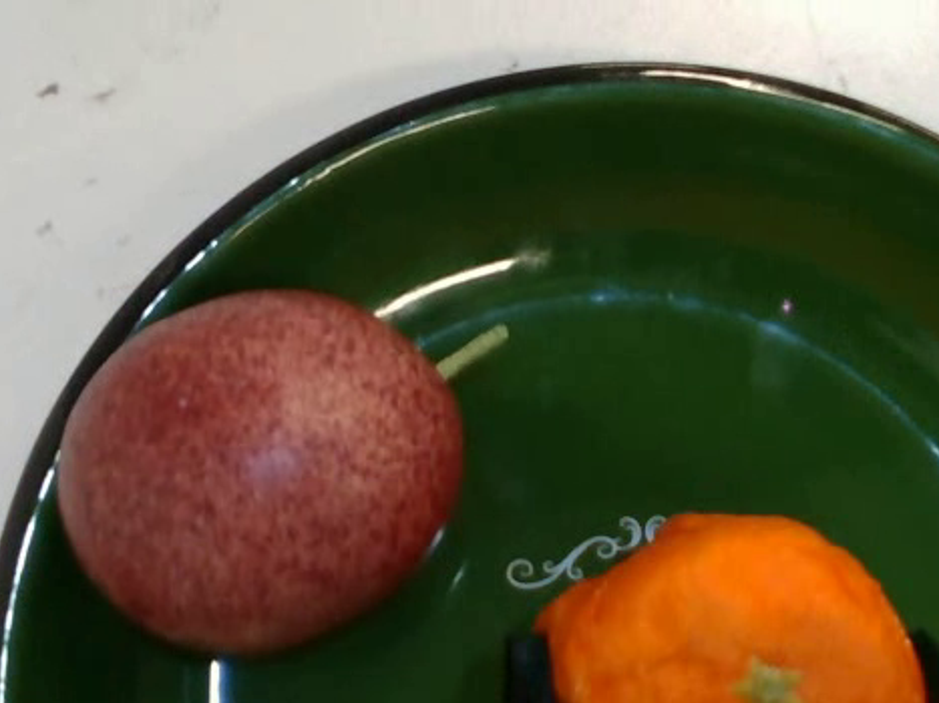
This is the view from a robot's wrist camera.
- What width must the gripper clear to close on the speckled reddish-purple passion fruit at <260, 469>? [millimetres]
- 65 millimetres
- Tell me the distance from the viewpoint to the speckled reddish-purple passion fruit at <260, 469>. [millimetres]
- 186 millimetres
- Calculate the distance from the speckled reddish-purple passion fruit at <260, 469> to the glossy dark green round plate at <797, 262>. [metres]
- 0.125 metres
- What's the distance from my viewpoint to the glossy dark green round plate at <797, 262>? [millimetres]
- 250 millimetres
